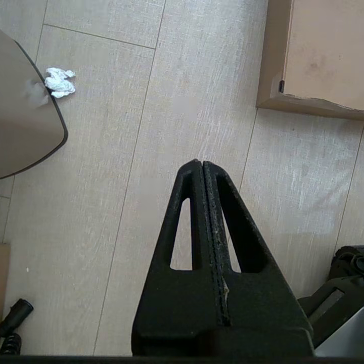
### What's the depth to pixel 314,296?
44.0 centimetres

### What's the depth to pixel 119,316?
62.4 centimetres

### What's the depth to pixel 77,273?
62.0 centimetres

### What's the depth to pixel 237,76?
61.0 centimetres

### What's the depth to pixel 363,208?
63.7 centimetres

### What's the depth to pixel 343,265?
56.0 centimetres

